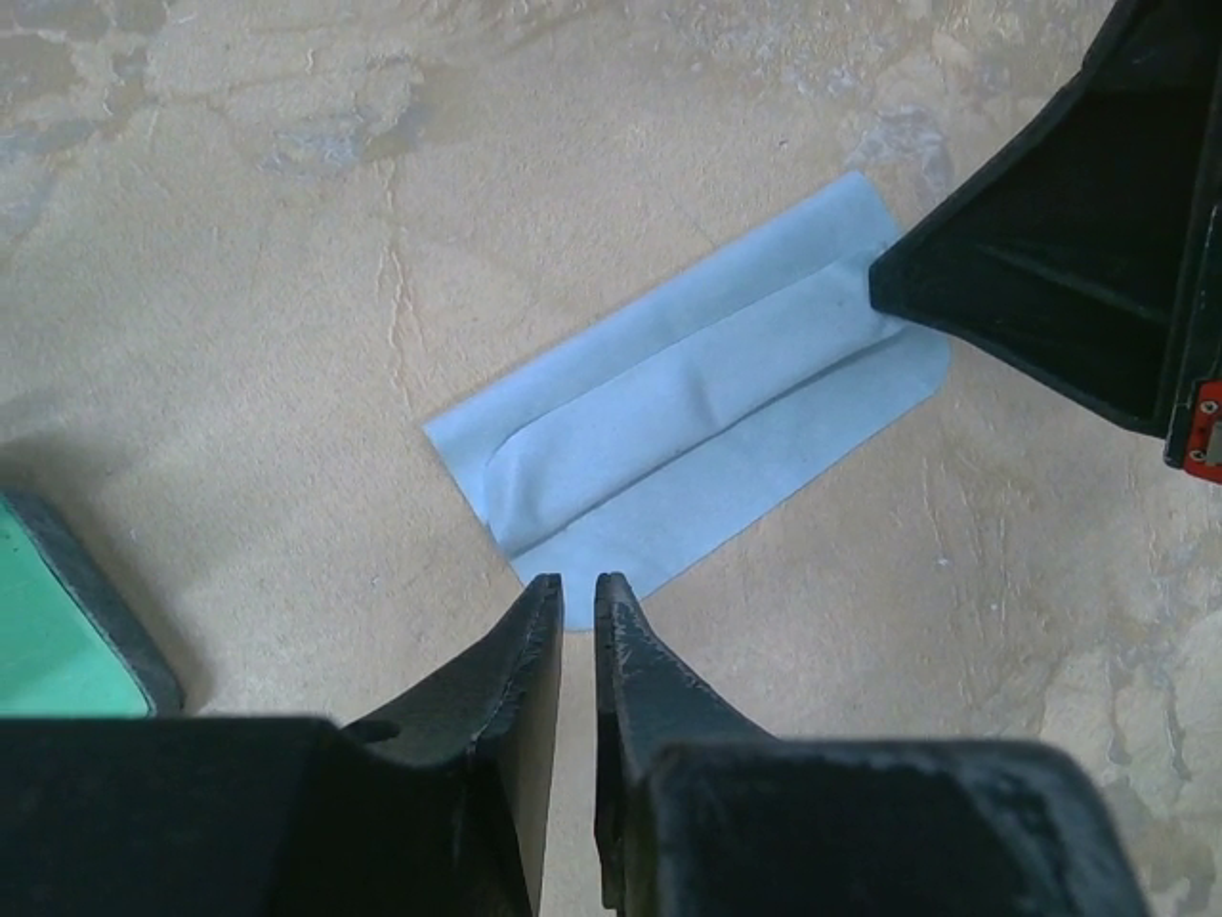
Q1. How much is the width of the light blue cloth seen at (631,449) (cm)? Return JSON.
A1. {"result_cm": 6.5}

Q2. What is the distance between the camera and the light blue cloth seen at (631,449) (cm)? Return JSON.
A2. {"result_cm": 19.0}

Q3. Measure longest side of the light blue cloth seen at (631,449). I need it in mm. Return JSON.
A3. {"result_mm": 115}

